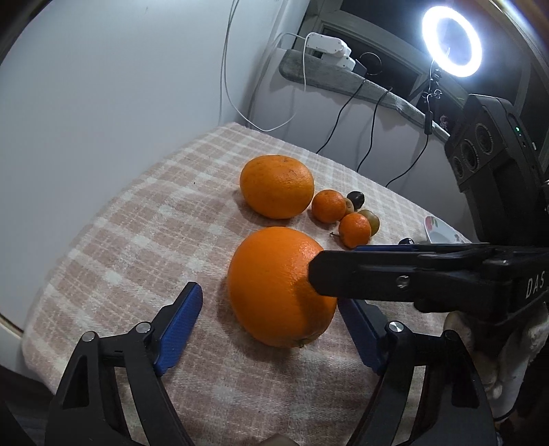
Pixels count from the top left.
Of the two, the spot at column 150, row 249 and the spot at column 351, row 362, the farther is the spot at column 150, row 249.
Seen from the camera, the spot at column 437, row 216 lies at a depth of 56.9 cm.
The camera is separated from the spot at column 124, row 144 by 15.6 cm.
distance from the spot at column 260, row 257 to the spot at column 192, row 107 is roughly 26.1 cm
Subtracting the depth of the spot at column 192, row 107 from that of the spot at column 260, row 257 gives -14.8 cm.
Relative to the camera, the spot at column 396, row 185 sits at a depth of 55.5 cm.
